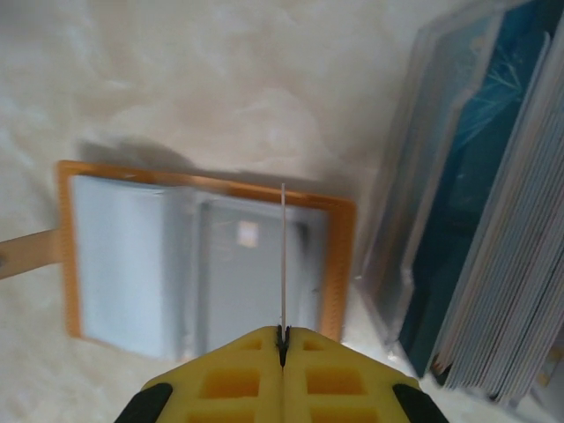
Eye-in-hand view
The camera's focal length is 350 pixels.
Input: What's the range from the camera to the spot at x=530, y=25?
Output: Approx. 2.9 inches
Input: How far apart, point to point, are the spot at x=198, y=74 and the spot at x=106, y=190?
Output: Approx. 2.8 inches
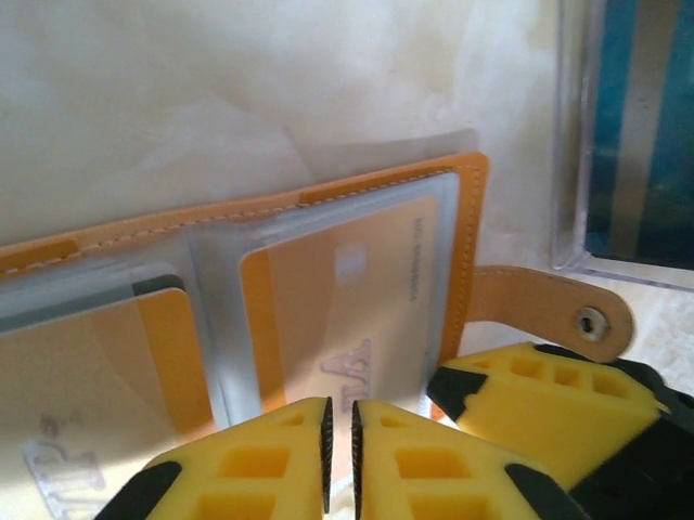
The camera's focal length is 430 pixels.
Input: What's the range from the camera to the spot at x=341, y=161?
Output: Approx. 3.9 inches
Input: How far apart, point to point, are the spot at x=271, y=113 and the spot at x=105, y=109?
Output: Approx. 1.2 inches
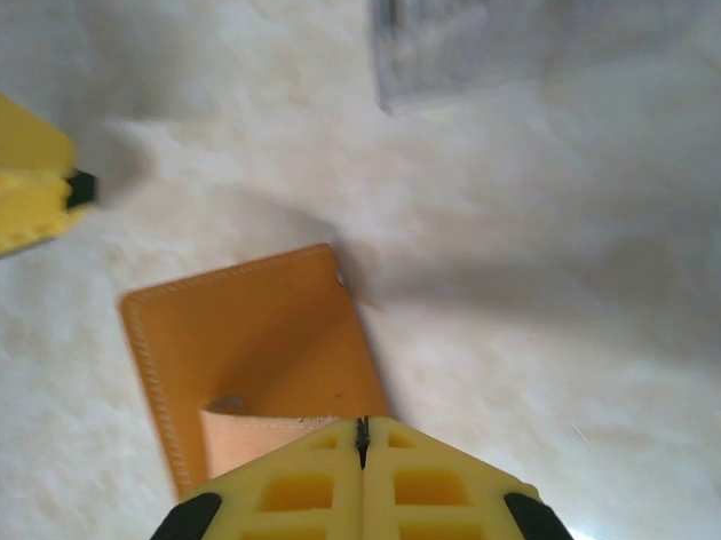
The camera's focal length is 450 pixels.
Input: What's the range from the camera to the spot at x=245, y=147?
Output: Approx. 8.4 inches
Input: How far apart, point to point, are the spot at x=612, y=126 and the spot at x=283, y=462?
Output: Approx. 5.5 inches
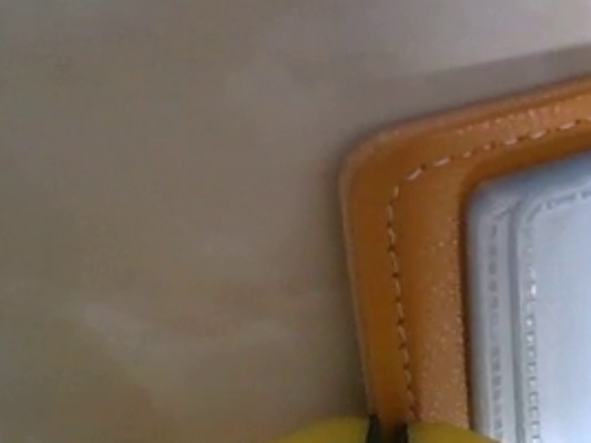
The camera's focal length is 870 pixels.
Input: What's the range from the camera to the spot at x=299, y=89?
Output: Approx. 2.9 inches
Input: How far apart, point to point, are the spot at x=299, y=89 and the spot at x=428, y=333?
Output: Approx. 1.2 inches
